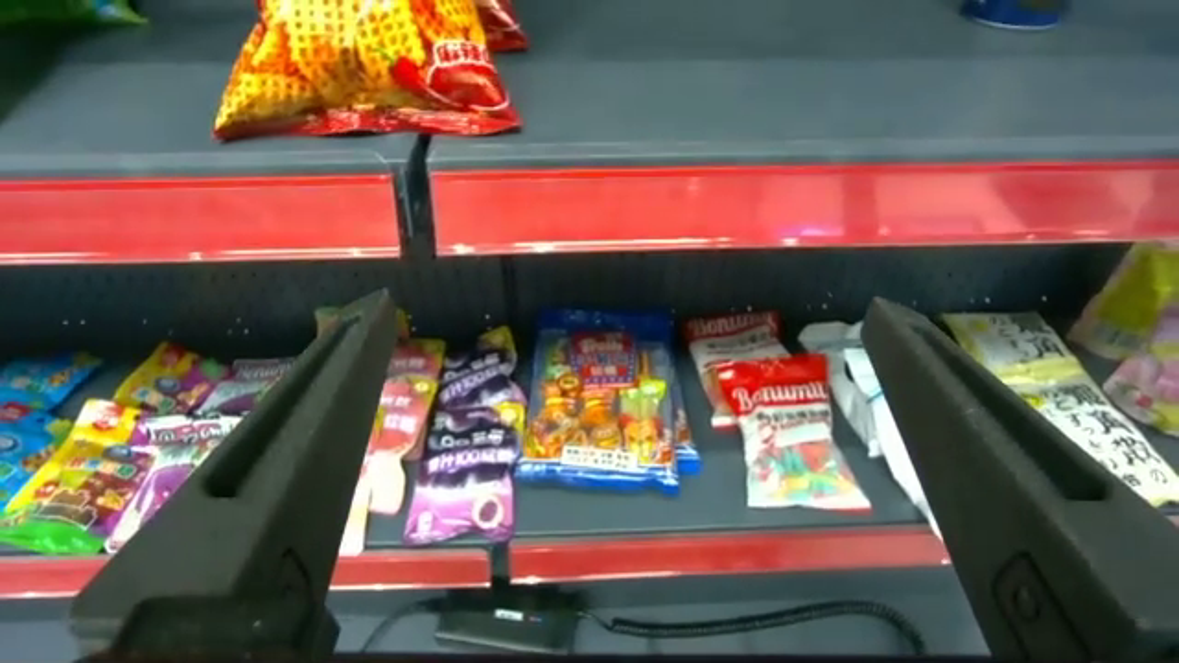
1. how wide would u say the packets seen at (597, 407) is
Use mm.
152 millimetres
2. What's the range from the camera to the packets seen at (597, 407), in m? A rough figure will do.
0.62 metres
